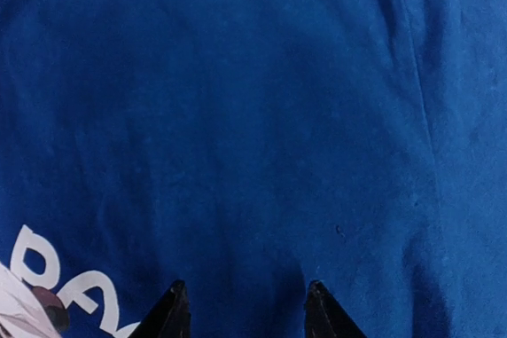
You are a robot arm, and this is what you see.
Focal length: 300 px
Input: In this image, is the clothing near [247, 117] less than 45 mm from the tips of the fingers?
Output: no
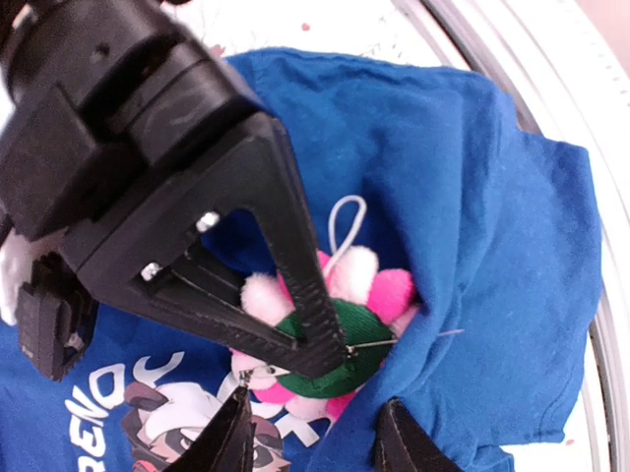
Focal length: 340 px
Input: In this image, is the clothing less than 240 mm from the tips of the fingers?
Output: yes
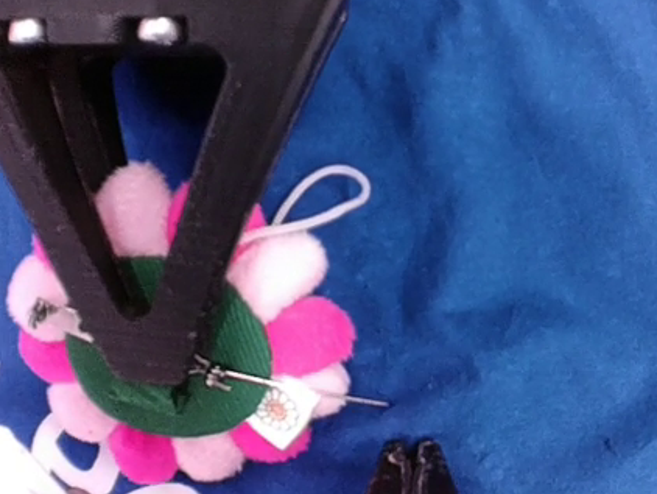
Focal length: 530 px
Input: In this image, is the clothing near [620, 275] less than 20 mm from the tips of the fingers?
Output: no
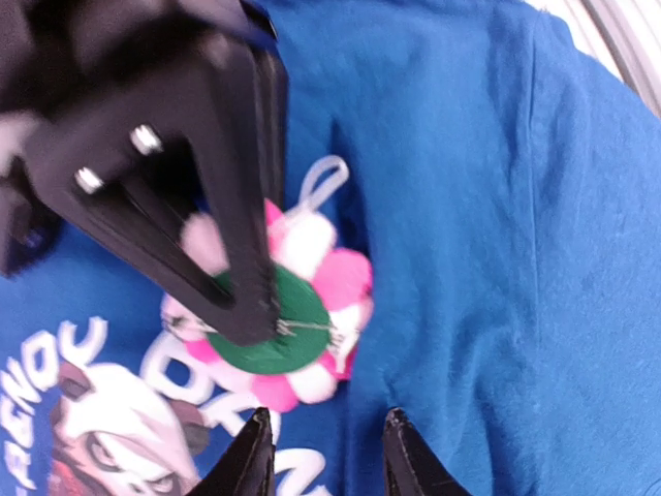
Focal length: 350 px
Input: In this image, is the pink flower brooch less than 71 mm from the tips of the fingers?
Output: yes
